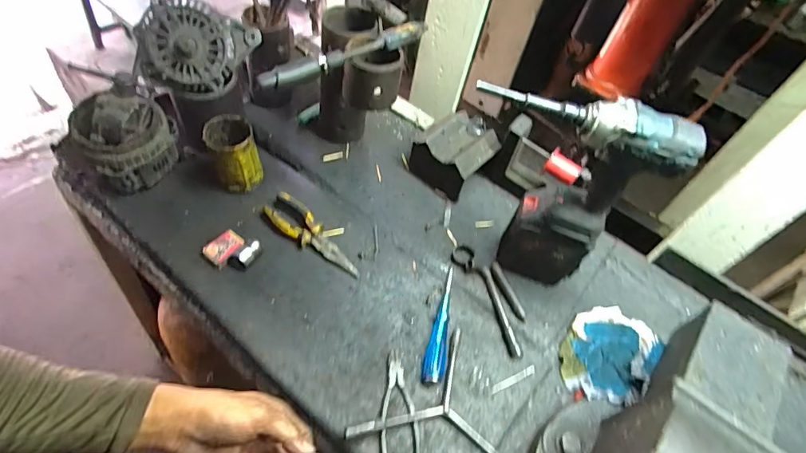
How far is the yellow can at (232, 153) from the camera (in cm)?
76.5
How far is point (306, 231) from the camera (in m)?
0.71
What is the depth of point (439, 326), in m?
0.66
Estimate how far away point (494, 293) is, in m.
0.70
